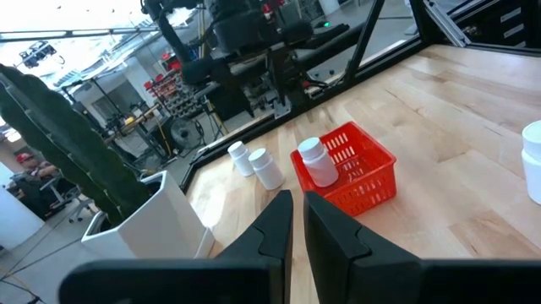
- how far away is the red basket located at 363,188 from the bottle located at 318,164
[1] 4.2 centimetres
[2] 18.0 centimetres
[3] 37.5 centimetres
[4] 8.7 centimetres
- [4] 8.7 centimetres
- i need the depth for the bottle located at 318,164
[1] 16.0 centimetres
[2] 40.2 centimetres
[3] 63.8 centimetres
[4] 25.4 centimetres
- [2] 40.2 centimetres
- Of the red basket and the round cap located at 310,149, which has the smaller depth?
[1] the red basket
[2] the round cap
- [1] the red basket
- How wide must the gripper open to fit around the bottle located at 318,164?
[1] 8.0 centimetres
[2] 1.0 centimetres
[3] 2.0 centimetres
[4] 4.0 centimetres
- [4] 4.0 centimetres
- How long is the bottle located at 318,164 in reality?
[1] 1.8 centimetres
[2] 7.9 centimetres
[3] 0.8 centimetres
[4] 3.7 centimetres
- [2] 7.9 centimetres
